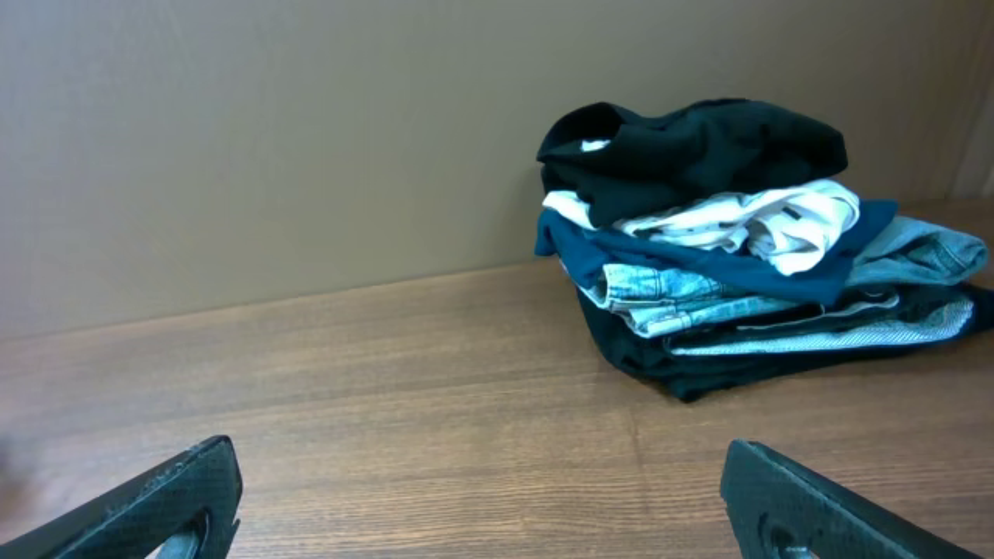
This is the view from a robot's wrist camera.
**Move the end effector until it points at the dark cloth at <733, 145> — how far in each direction, sideways and vertical?**
Right 18.5 cm, then up 0.4 cm

**In 3D, how far are the fingertips from the garment at <792, 222>?**
About 35.8 cm

**Along the gripper's forward direction, how far do the fingertips have left to the dark cloth at <733, 145>?**
About 32.5 cm

